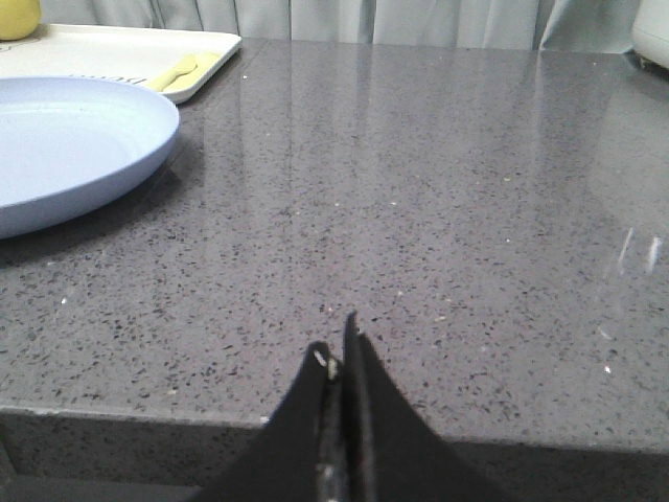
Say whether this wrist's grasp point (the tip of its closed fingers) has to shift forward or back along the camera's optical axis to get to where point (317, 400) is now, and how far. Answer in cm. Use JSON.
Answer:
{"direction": "back", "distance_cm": 3.0}

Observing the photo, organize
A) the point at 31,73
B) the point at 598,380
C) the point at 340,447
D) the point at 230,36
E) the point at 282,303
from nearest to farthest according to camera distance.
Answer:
the point at 340,447 → the point at 598,380 → the point at 282,303 → the point at 31,73 → the point at 230,36

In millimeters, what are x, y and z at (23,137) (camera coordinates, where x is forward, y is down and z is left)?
(369, -72, 218)

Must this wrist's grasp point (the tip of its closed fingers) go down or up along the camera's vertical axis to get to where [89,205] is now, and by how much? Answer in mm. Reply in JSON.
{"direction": "up", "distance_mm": 49}

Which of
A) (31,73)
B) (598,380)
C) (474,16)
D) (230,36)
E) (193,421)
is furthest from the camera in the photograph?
(474,16)

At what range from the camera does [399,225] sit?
290 millimetres

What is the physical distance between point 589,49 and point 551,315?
0.637 metres

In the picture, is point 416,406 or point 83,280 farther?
point 83,280

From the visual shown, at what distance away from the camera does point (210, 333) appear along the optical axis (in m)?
0.210

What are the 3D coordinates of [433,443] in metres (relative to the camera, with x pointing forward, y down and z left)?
(0.073, 0.029, -0.014)

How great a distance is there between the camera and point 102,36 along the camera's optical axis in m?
0.654

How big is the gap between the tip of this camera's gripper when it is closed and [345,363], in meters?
0.018

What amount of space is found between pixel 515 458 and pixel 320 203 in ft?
0.586

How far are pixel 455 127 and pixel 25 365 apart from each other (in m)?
0.352

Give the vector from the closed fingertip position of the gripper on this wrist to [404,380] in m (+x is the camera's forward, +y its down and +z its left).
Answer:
(0.076, 0.021, -0.024)

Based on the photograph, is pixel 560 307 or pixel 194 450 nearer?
pixel 194 450

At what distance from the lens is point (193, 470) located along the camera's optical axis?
18.1 cm

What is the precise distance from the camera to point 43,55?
1.869 feet

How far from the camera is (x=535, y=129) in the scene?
0.433 m

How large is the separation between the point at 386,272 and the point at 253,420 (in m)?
0.103

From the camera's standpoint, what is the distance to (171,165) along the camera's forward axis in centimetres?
34.9

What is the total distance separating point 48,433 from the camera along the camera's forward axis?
177 millimetres

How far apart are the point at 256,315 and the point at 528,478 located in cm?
11.9

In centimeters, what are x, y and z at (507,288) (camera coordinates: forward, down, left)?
(24.4, 2.3, -8.3)

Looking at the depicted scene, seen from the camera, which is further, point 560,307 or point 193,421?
point 560,307

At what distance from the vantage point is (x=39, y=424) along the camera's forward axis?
17.6 cm

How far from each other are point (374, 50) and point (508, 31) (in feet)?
0.604
